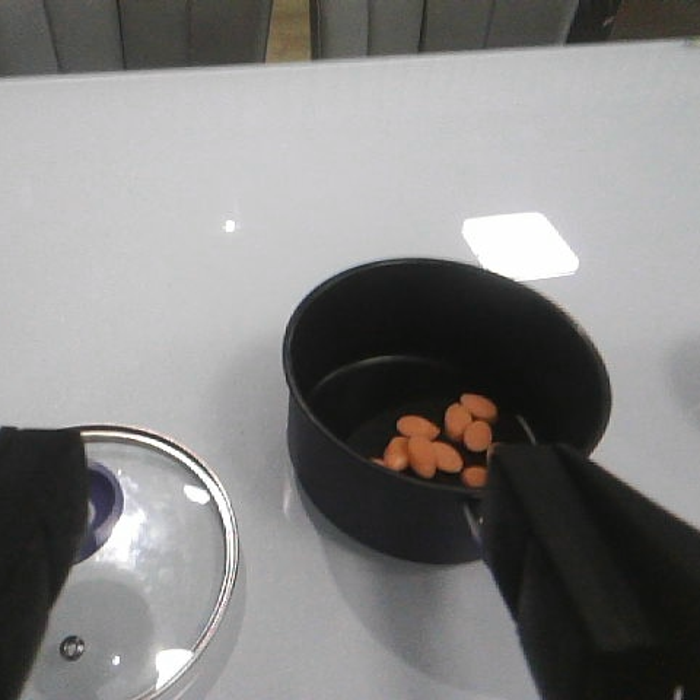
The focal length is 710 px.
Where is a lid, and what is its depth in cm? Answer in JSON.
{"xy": [139, 608], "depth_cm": 36.5}
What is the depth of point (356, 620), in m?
0.363
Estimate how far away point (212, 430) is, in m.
0.444
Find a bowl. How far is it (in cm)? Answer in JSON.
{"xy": [393, 339], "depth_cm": 47.2}
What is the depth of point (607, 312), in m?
0.533
